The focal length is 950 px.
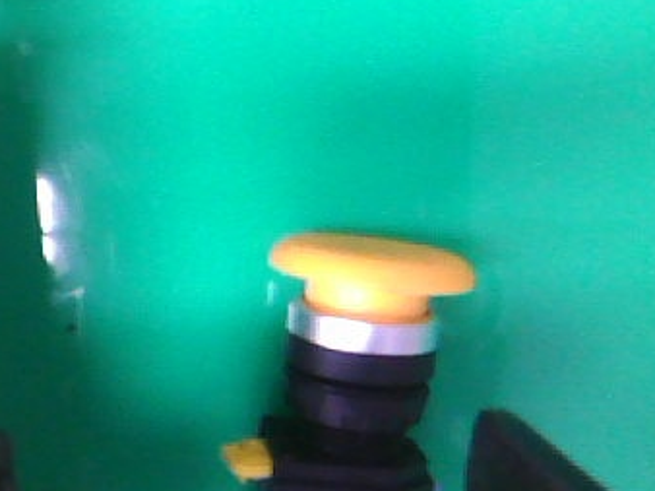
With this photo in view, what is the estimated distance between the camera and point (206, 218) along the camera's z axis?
0.657 feet

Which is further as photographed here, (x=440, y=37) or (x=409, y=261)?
(x=440, y=37)

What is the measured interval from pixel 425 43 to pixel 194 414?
93 millimetres

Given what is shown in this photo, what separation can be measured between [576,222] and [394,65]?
5.3 centimetres

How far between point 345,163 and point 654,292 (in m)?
0.075

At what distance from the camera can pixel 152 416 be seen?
7.93 inches

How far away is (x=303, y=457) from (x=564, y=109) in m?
0.096

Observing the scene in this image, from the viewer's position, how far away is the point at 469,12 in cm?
20.8

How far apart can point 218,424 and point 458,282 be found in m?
0.061

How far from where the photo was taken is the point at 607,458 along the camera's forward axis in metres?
0.222

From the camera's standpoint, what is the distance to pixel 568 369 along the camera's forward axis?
0.219m

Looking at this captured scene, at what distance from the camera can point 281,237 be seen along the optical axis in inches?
8.02

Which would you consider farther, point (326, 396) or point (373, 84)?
point (373, 84)

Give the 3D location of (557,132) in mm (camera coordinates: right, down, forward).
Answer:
(50, -25, 214)

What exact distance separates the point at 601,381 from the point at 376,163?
0.070m

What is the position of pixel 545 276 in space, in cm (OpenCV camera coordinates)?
(4.8, 0.7, 21.7)

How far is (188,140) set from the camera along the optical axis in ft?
0.650

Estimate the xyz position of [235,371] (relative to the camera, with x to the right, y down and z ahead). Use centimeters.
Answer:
(-2.0, 2.7, 20.4)

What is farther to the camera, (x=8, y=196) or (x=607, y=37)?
(x=607, y=37)

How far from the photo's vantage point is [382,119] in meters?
0.206

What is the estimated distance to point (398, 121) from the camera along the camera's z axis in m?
0.207
